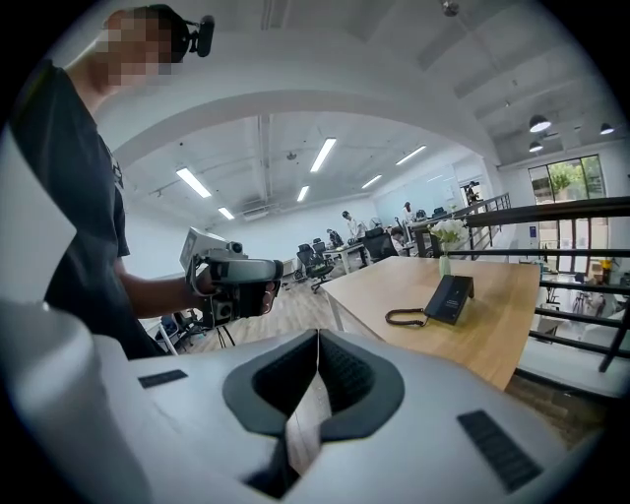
Input: which one closer to camera, the telephone at x=448, y=298 or the spot at pixel x=246, y=141? Reply in plain English.
Output: It looks like the telephone at x=448, y=298 is nearer.
Input: How do the spot at pixel x=218, y=166 and the spot at pixel x=436, y=158 compare, which is closer to the camera? Reply in plain English.
Output: the spot at pixel x=218, y=166
Input: Tell me the distance from the viewpoint to the spot at pixel x=232, y=202. Report lengths in cm. Reply in plain English.
Output: Maybe 437 cm.
Input: What's the camera depth reading for the spot at pixel x=311, y=206 in cm? Reply in plain English.
Output: 556 cm, roughly.
Input: What's the range from the camera to the spot at pixel x=370, y=287 in cm? Reply in plain English.
Output: 87 cm.
Input: How far is it from the spot at pixel x=232, y=202 over to the spot at pixel x=311, y=206 in cm? Reply in plain English.
Output: Around 283 cm, point to point.
